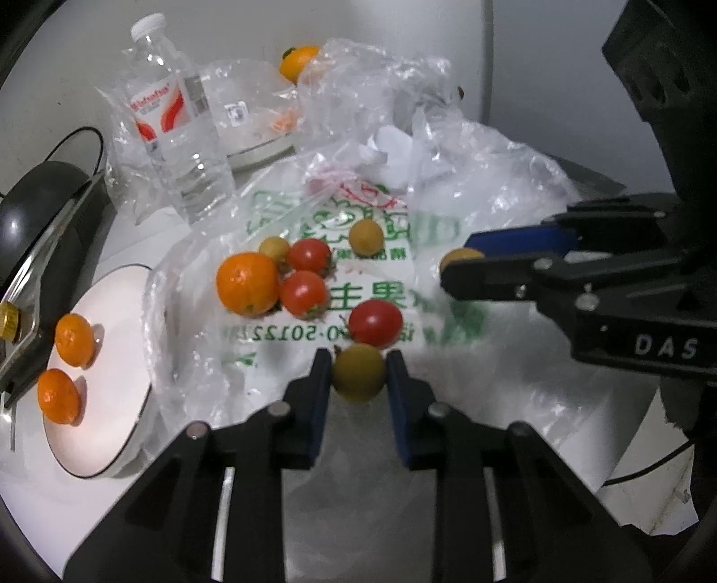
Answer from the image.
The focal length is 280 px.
Operator: please estimate depth for the point at 222,156
Robot: approx. 0.215 m
Operator: Next, the distance between the printed plastic bag at 403,296 and the point at 444,216.
Robot: approx. 0.083 m
Operator: ok so the point at 297,170 and the printed plastic bag at 403,296, which one is further away from the camera in this shot
Robot: the point at 297,170
Operator: The point at 340,232 — depth?
Robot: approx. 0.212 m
